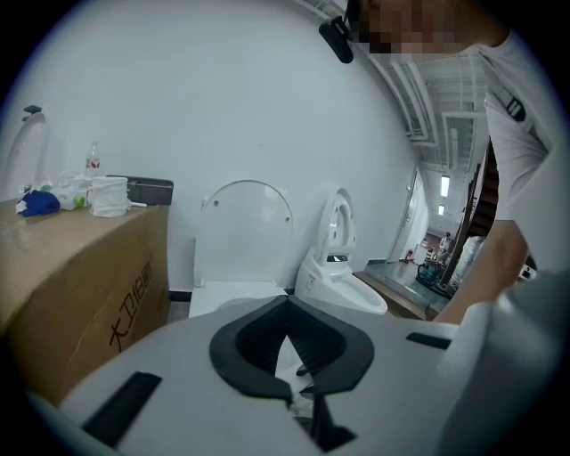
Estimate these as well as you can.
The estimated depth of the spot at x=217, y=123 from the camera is 0.53 m.
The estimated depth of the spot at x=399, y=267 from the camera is 2.21 m.
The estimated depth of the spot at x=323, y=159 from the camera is 0.89 m.
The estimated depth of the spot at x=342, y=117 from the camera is 0.85 m.
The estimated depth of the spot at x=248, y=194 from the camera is 0.45 m.
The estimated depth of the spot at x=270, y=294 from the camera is 0.49 m.
